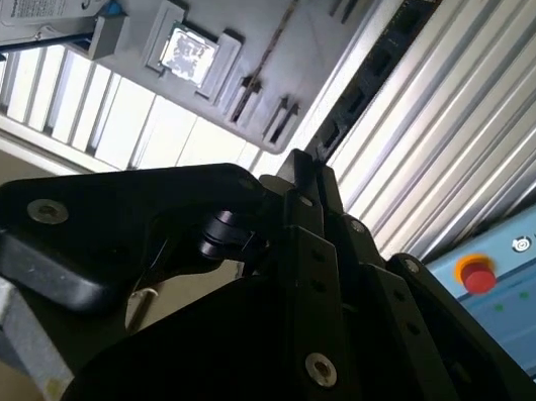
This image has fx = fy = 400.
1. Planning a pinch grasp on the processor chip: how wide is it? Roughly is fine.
The processor chip: about 36 millimeters.
